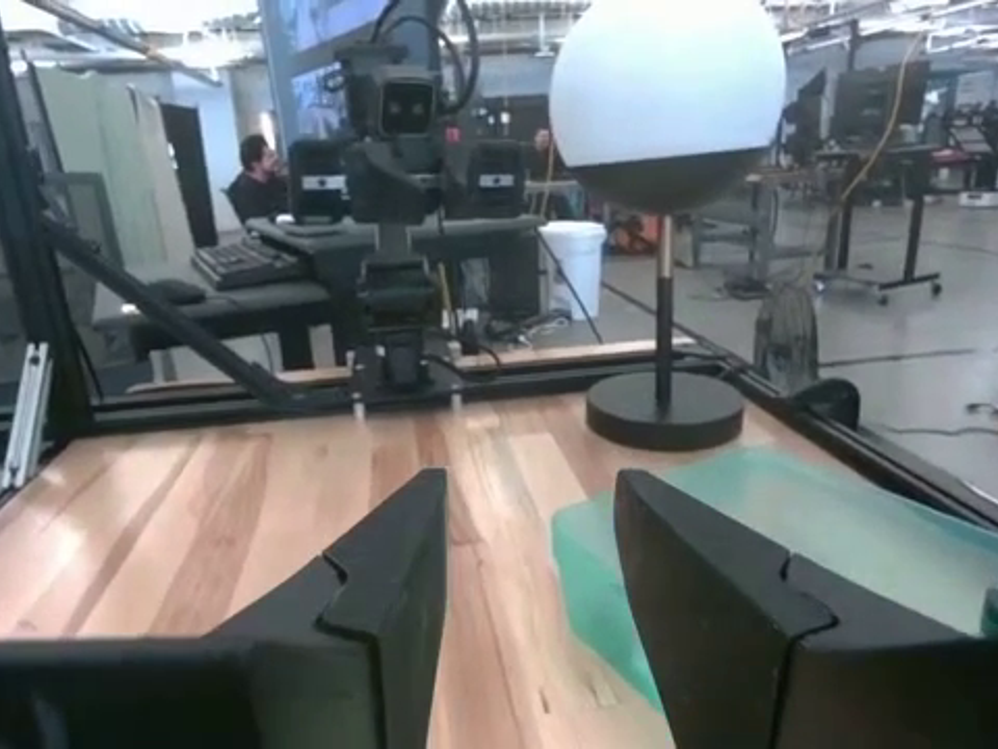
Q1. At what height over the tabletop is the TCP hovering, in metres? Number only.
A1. 0.222

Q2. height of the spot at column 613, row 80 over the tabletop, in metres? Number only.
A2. 0.315

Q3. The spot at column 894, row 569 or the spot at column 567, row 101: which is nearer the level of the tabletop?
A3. spot at column 894, row 569

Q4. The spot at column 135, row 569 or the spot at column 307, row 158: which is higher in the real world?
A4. spot at column 307, row 158

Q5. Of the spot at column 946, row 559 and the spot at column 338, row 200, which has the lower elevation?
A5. spot at column 946, row 559

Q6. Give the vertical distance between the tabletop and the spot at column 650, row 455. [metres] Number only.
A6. 0.000

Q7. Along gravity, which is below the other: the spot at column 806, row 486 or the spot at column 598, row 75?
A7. spot at column 806, row 486

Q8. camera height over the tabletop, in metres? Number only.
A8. 0.277

